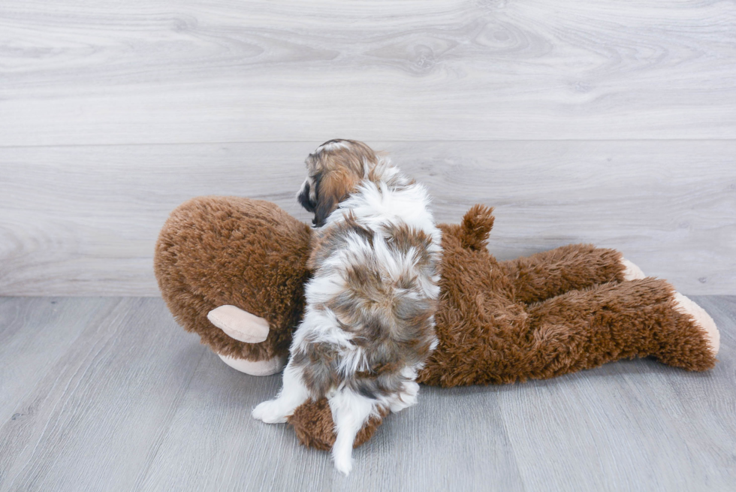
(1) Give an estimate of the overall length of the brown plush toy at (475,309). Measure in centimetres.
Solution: 57.0
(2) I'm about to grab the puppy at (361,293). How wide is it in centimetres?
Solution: 11.6
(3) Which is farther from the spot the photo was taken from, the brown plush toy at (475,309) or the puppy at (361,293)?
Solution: brown plush toy
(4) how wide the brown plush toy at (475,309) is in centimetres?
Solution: 23.6
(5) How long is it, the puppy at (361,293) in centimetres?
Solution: 29.2
